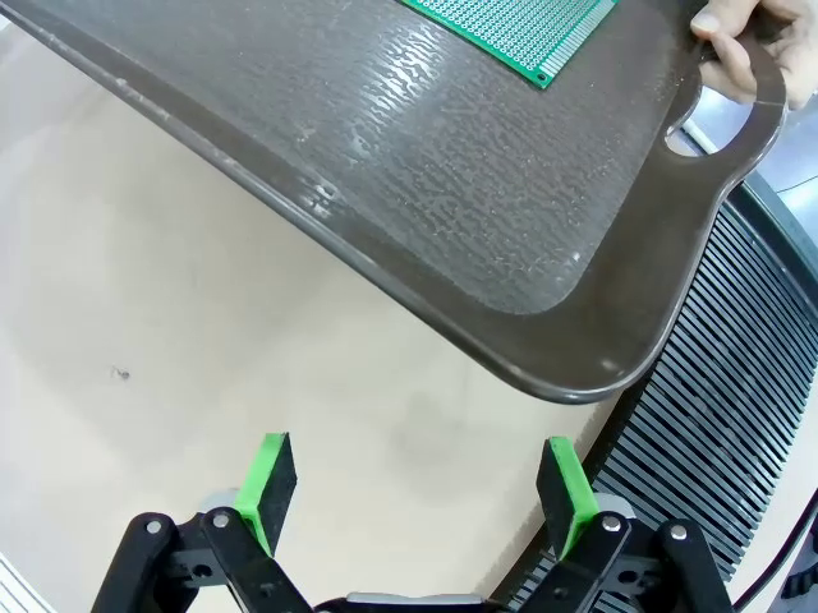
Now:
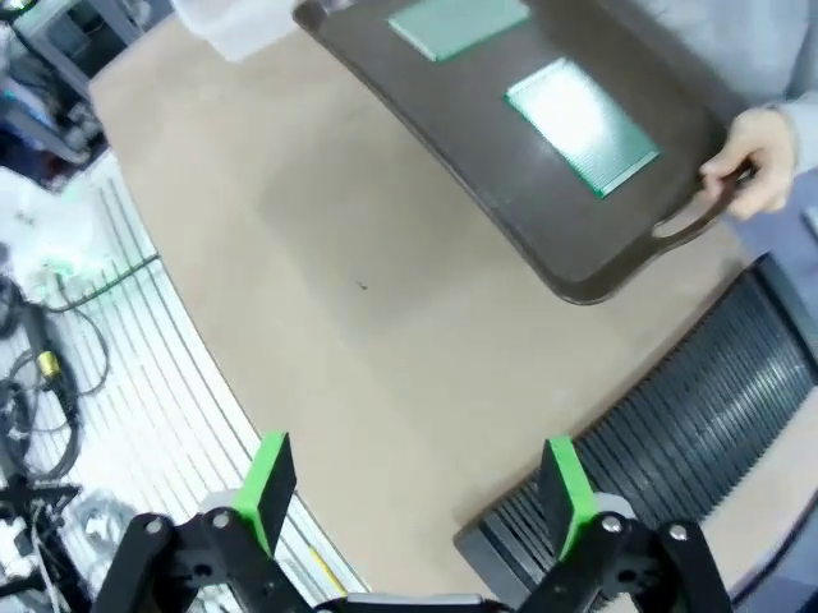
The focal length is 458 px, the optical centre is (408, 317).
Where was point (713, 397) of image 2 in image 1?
[727, 393]
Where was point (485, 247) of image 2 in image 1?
[310, 250]
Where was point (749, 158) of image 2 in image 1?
[764, 6]
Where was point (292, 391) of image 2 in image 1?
[84, 564]
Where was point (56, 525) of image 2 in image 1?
out of view
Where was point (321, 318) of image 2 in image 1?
[81, 442]
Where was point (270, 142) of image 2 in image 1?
out of view
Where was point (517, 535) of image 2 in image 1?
out of view
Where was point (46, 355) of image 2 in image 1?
out of view
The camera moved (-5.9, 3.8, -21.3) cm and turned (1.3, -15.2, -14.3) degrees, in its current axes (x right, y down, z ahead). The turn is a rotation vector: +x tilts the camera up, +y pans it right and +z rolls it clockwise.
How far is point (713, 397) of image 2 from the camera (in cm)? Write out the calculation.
Same point in image 1: (727, 393)
Lens distortion: too large to triangulate
Depth by eye ≈ 41.8 cm
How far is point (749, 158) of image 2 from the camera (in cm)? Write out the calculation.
Same point in image 1: (764, 6)
Lens distortion: too large to triangulate
Depth by eye ≈ 29.1 cm
